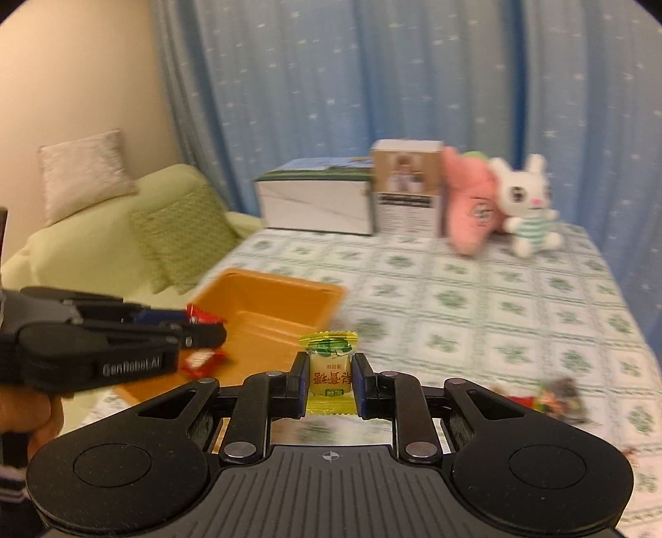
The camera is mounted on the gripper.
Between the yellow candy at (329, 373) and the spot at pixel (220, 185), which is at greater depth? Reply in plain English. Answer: Comparing how far the yellow candy at (329, 373) and the spot at pixel (220, 185) are from the camera, the farther is the spot at pixel (220, 185).
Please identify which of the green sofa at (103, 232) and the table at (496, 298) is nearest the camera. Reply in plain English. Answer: When the green sofa at (103, 232) and the table at (496, 298) are compared by distance to the camera, the closer is the table.
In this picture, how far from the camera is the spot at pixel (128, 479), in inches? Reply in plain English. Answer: The distance from the camera to the spot at pixel (128, 479) is 1.6 in.
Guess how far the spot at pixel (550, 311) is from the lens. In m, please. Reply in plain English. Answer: The depth of the spot at pixel (550, 311) is 0.390 m.
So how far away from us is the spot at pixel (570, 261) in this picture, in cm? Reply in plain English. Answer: The range from the camera to the spot at pixel (570, 261) is 47.8 cm.
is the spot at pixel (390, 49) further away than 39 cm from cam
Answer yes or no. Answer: yes
